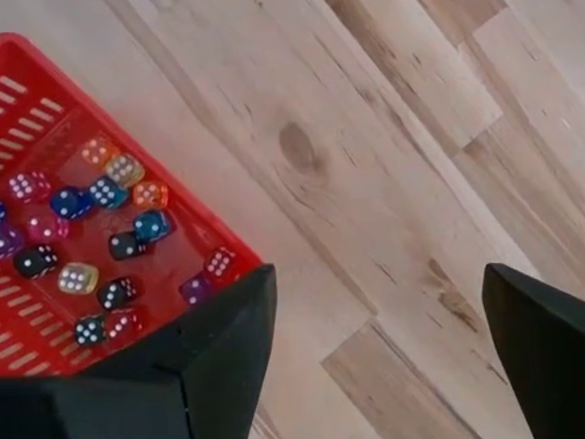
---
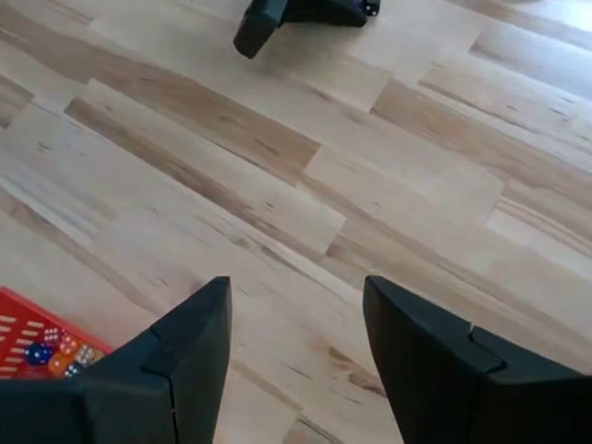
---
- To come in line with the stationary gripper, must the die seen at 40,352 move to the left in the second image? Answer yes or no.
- No
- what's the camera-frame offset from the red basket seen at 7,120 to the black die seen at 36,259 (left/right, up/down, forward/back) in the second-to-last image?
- Right: 0.006 m; down: 0.068 m; forward: 0.012 m
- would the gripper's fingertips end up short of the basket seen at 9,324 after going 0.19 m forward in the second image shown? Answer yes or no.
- No
